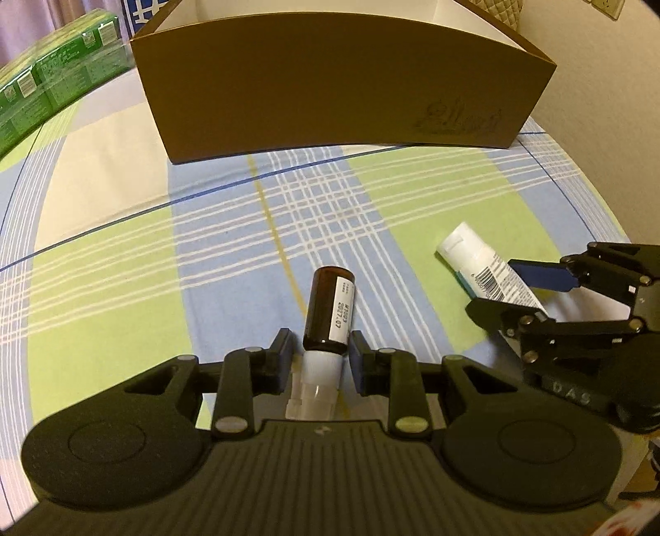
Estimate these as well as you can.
what depth is the brown box at (342,83) at
Use inches. Digits only.
7.7
the depth at the small brown bottle at (327,307)? Use inches. Digits only.
6.0
Next: the point at (152,140) or the tube at (474,259), which is closer to the camera?
tube at (474,259)
How much more depth does the point at (469,133) have than the point at (458,31)? Use inches. Digits only.
3.9
Find the depth of the point at (292,82). Use inches. Digits only.
7.4
which is deeper the point at (127,287) or the point at (233,206)
point at (233,206)
